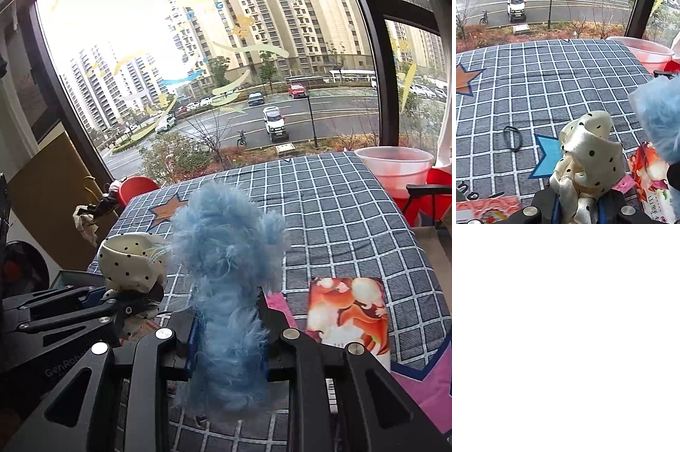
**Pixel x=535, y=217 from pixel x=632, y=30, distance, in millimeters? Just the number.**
1240

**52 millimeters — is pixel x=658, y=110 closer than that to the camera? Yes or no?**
No.

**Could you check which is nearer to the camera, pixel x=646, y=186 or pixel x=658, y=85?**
pixel x=658, y=85

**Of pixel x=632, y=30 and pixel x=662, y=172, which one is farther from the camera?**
pixel x=632, y=30

